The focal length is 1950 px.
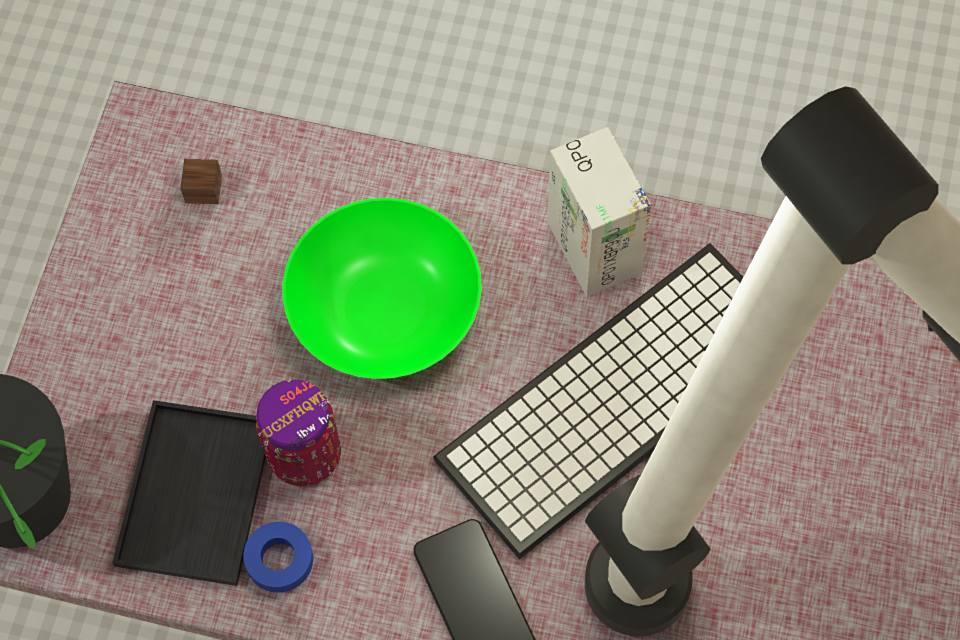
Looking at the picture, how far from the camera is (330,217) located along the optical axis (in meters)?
1.940

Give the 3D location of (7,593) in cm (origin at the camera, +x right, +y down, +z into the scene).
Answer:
(-60.0, 34.7, 247.5)

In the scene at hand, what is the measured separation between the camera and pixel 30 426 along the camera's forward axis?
1.766 meters

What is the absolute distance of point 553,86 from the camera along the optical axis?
2.761 metres

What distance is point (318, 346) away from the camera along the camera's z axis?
190.6 cm

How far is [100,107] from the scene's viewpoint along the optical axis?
2759 mm

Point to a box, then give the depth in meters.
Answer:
[597,211], 1.823 meters

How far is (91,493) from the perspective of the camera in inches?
74.01

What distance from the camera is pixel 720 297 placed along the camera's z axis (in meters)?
1.934

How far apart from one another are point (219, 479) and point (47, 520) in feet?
0.551

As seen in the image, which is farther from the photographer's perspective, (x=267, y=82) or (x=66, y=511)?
(x=267, y=82)

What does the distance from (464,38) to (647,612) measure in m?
1.224

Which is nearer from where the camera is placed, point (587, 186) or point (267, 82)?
point (587, 186)

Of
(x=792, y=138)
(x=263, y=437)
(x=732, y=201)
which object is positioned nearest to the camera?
(x=792, y=138)

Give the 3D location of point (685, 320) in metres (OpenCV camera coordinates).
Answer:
(0.203, 0.000, 1.925)

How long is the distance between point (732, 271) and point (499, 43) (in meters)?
0.939

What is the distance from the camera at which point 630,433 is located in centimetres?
188.1

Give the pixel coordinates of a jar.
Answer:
(298, 432)

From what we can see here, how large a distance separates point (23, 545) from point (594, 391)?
0.566 m
